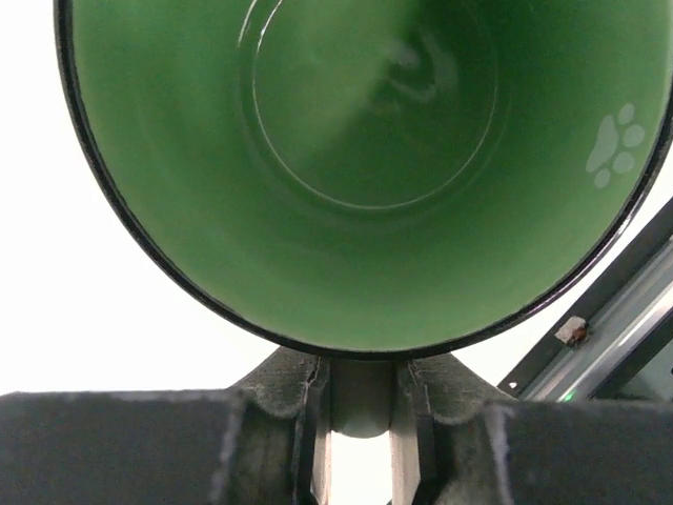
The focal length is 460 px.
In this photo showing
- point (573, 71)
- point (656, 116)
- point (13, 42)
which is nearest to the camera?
point (656, 116)

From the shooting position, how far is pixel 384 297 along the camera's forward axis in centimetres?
10.4

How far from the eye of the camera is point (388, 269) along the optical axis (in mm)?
113

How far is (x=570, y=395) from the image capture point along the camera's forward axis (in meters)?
0.22

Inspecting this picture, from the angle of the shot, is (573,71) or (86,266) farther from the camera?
(86,266)

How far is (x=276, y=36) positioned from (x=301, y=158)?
0.03 m

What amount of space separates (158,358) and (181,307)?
0.03 m

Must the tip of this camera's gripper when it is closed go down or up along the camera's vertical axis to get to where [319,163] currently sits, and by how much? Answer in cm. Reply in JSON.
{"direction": "up", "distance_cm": 4.3}

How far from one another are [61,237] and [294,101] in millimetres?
148

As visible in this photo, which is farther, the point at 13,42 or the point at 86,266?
the point at 86,266

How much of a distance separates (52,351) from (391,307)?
0.700 ft

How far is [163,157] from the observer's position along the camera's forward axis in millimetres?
97

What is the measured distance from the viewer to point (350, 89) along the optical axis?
131 millimetres

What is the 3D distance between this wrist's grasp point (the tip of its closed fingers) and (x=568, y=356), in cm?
13.7

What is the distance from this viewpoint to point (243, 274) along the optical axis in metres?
0.10

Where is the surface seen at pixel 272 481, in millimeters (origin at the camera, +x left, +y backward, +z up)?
(7, -52, -26)

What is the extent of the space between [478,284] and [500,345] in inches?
5.26

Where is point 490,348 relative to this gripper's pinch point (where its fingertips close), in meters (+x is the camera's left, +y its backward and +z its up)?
(-0.065, -0.066, -0.030)

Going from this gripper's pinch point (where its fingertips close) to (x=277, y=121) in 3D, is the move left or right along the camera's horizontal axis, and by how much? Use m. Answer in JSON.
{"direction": "left", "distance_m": 0.027}

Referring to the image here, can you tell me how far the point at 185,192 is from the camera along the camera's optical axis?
0.330 feet

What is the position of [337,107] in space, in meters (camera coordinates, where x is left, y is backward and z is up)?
(0.000, -0.132, 0.042)

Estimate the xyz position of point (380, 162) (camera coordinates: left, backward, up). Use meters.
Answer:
(-0.013, -0.135, 0.027)

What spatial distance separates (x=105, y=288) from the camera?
0.737ft

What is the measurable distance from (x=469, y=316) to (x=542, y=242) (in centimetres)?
2.2

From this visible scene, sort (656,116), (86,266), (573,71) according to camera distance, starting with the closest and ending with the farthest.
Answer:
(656,116) → (573,71) → (86,266)

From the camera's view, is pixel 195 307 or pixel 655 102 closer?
pixel 655 102

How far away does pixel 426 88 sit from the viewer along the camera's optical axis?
0.13 metres
